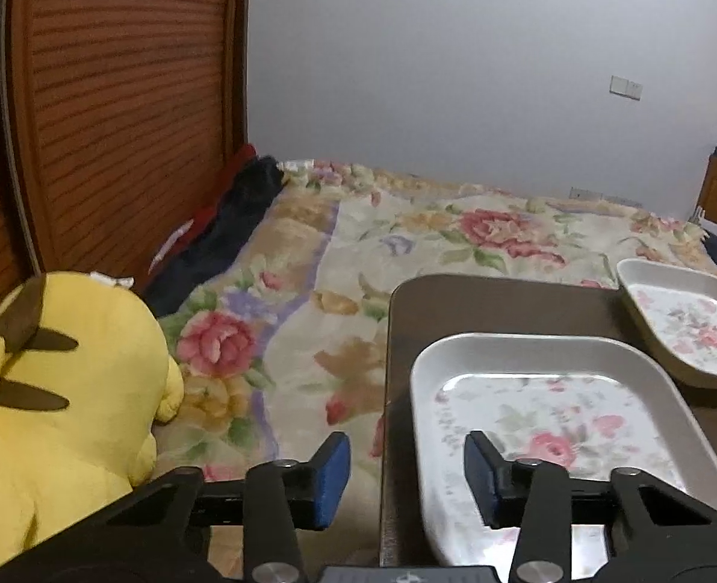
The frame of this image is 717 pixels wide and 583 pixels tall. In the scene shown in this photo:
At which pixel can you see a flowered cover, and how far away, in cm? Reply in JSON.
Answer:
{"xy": [467, 235], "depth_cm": 101.9}

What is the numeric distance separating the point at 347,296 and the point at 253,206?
1.224 feet

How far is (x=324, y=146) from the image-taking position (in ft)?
6.49

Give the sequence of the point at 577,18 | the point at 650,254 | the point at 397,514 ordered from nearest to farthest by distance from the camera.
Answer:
the point at 397,514 < the point at 650,254 < the point at 577,18

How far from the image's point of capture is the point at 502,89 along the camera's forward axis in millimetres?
1750

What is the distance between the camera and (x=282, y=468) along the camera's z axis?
0.315 ft

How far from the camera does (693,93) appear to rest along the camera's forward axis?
1.55 metres

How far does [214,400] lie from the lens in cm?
51.2

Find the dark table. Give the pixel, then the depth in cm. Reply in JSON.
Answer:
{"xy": [503, 301], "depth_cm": 29.6}

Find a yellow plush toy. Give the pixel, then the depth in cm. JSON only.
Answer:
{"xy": [46, 391], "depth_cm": 32.8}

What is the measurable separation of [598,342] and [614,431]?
5.4cm

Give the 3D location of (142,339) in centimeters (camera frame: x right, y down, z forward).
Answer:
(-22.2, 4.4, 42.0)

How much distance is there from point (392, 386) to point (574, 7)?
2030 mm

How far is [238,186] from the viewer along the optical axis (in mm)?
1005

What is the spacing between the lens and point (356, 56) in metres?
1.76

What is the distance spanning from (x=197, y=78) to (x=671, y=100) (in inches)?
79.19

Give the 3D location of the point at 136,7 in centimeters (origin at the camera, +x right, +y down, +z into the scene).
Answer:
(-36.9, -46.1, 54.7)

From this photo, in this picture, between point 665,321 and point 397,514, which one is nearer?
point 397,514

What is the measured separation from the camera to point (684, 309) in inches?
11.41

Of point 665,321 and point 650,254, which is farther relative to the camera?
point 650,254
